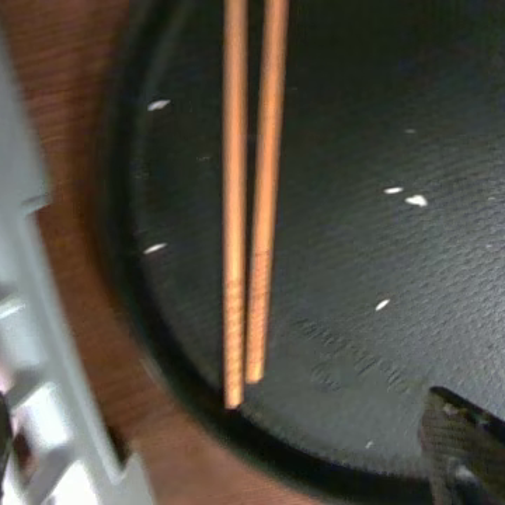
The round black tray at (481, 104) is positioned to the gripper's right.
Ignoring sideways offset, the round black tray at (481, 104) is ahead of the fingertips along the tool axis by 16.3 centimeters.
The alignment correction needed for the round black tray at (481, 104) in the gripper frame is 13.0 centimeters right and 4.0 centimeters up.
